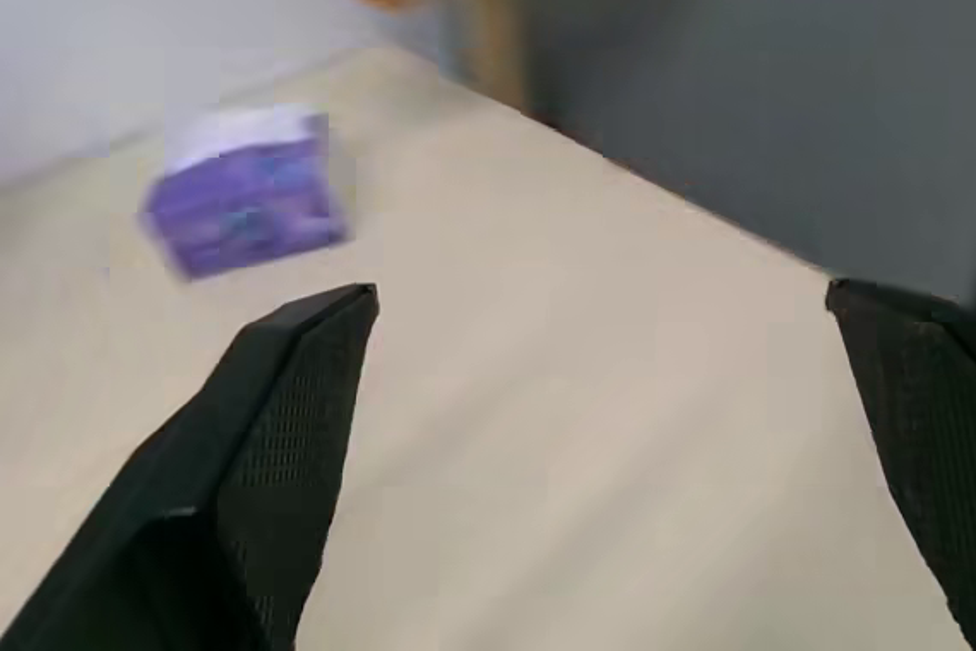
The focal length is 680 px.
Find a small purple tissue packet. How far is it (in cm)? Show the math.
Position in the image: (245, 196)
Edges: (143, 211), (328, 166)
Span in pixels = sqrt((328 - 143)^2 + (211 - 166)^2) = 190 px
Actual span: about 12.1 cm
Distance from the camera = focal length * actual span / span in pixels = 680 * 12.1 / 190 = 43.3 cm
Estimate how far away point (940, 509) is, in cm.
7.6
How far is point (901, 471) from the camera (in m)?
0.085
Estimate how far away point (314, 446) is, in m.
0.078
